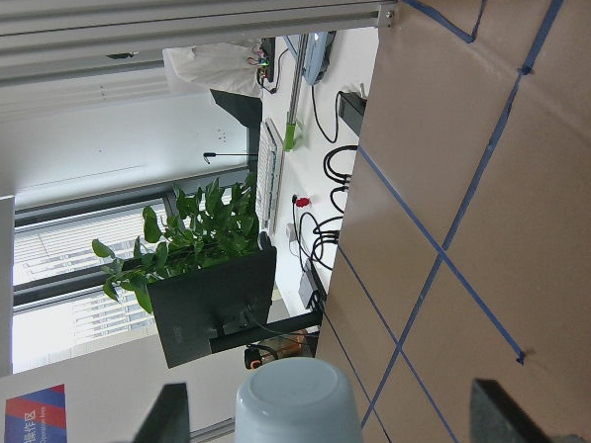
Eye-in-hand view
1. Is it pixel (57,364) or pixel (277,90) that's farther from the camera?
A. pixel (57,364)
B. pixel (277,90)
A.
2. What depth does the camera see pixel (176,333) at?
A. 60 cm
B. 242 cm
C. 121 cm
C.
3. Please report the distance between the lens and pixel (391,411).
A. 174 cm
B. 86 cm
C. 354 cm
D. 721 cm
B.
4. Please report the distance between the lens and pixel (15,30).
A. 61 cm
B. 43 cm
B.
5. Now determine: pixel (564,267) or pixel (287,253), which is farther from the camera?
A. pixel (287,253)
B. pixel (564,267)
A.
6. Between pixel (57,364) and pixel (564,267), what's the distance?
A. 279 cm
B. 499 cm
A.
7. Estimate the real-world distance between pixel (15,30) and pixel (391,411).
A. 249 cm
B. 142 cm
C. 81 cm
C.
8. Could you tell me how far apart pixel (277,90) and pixel (176,333) really are?
A. 212 cm
B. 122 cm
C. 71 cm
C.
